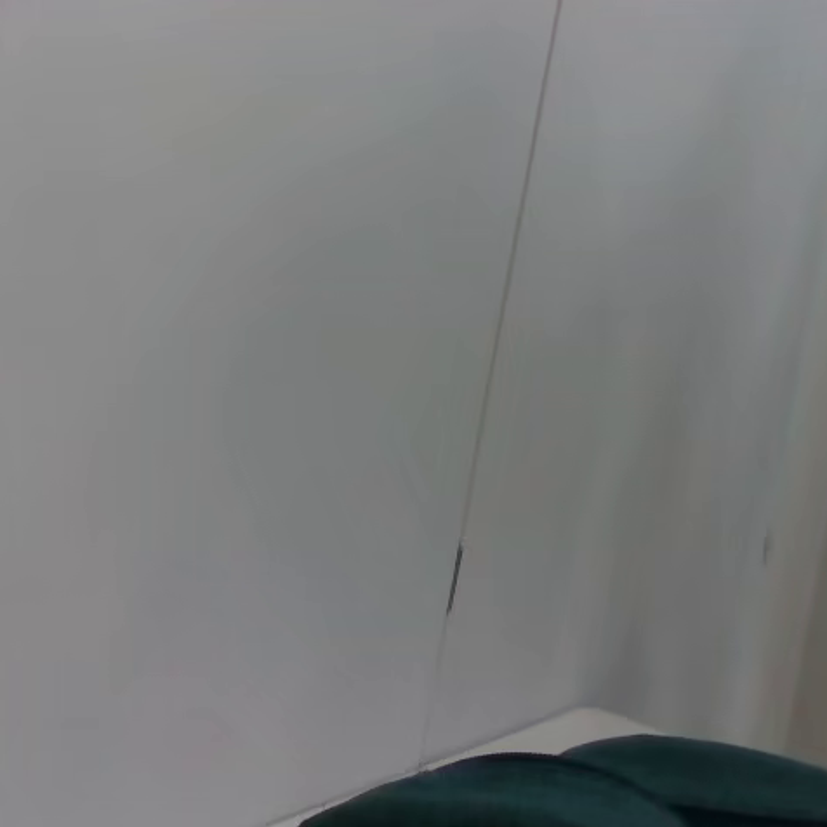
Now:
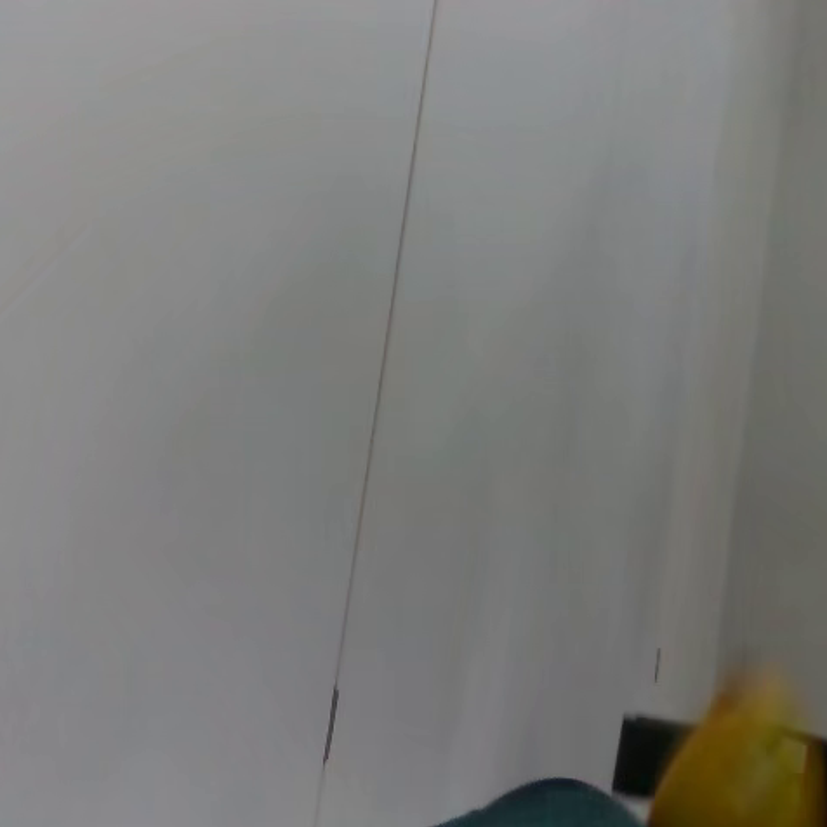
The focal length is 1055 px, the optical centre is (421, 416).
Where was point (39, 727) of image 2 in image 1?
[197, 556]
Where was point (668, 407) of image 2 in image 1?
[797, 286]
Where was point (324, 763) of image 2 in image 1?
[447, 613]
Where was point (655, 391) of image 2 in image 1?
[786, 269]
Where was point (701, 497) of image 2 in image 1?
[823, 381]
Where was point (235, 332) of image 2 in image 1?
[379, 187]
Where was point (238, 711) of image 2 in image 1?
[372, 557]
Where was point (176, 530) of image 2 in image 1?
[320, 381]
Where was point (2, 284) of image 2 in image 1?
[167, 128]
